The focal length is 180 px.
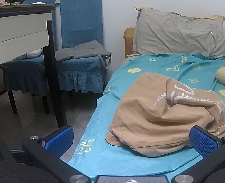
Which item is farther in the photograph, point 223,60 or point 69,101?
point 69,101

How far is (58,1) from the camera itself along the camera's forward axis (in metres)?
1.399

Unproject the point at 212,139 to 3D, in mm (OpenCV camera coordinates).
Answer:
(62, 31, 98)

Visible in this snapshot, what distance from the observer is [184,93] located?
0.410 m

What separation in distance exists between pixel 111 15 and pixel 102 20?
0.276 feet

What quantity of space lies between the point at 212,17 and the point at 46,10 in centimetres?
113.3

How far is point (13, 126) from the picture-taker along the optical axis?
120.3cm

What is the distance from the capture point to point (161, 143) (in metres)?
0.360

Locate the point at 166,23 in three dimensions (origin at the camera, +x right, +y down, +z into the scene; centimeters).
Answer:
(36.3, -46.3, 113.5)

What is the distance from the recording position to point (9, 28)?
0.537 meters

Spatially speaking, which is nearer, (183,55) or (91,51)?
(183,55)

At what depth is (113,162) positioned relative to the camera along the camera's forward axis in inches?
14.23

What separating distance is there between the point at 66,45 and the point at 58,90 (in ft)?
2.089

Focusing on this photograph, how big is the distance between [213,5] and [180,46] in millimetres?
516

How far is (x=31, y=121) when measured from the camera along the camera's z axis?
126.7 centimetres

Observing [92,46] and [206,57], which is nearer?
[206,57]

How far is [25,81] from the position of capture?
4.031 feet

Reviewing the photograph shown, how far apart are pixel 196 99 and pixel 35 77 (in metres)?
1.108

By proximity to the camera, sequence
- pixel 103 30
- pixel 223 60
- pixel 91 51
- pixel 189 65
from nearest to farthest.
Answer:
pixel 189 65
pixel 223 60
pixel 91 51
pixel 103 30

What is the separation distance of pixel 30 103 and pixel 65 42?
2.059ft

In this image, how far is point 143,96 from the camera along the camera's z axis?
0.434 meters

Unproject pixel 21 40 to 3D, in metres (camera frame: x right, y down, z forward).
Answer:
(-0.361, -0.192, 0.626)

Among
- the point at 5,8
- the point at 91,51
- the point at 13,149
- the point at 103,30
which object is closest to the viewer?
the point at 13,149
